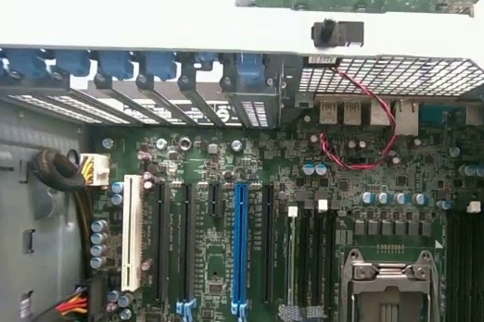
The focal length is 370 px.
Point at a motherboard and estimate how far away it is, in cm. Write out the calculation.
Position in the image: (232, 232)
Opposite edges: (92, 254), (447, 226)
Apparent size = √((447 − 92)² + (254 − 226)²) = 356 px
True size ≈ 27.5 cm
Depth = focal length × true size / apparent size = 370 × 27.5 / 356 = 28.6 cm
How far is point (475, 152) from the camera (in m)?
0.289
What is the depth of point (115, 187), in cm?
27.6
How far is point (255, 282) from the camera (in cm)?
28.4
